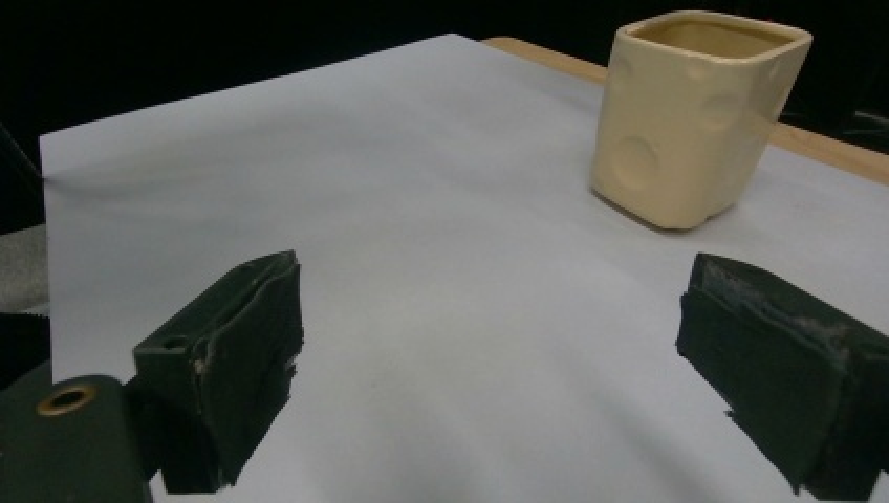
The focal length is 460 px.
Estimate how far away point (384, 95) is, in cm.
48.4
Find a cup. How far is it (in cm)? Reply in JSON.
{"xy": [688, 116], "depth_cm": 23.8}
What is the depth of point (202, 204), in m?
0.340
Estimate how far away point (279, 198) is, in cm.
34.2
